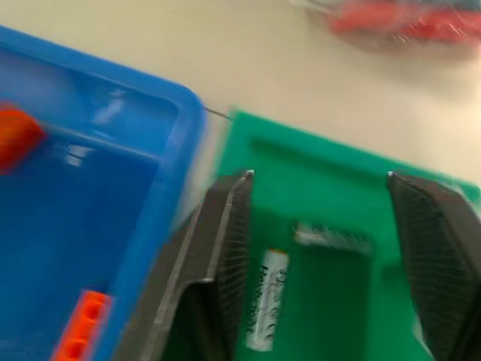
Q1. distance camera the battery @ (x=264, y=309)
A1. approx. 17.8 cm

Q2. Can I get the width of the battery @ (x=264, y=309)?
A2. approx. 1.4 cm

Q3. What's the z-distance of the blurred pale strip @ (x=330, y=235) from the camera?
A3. approx. 19.4 cm

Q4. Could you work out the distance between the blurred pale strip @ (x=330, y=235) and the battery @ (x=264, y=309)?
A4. approx. 5.5 cm

